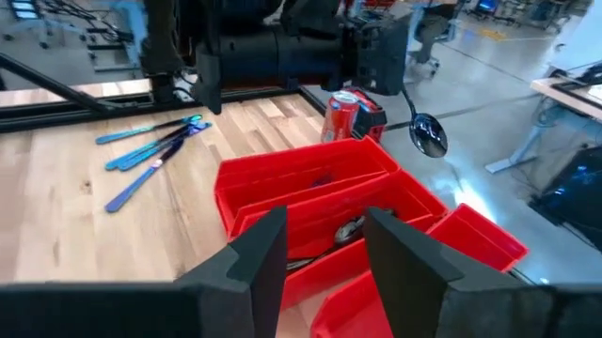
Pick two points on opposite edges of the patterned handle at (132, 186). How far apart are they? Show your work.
Actual span: about 12.2 cm
Edge pixels: (107, 211), (155, 164)
Apparent span = sqrt((155 - 107)^2 + (211 - 164)^2) = 67 px
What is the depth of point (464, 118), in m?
3.179
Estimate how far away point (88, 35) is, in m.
3.296
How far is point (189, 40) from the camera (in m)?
0.272
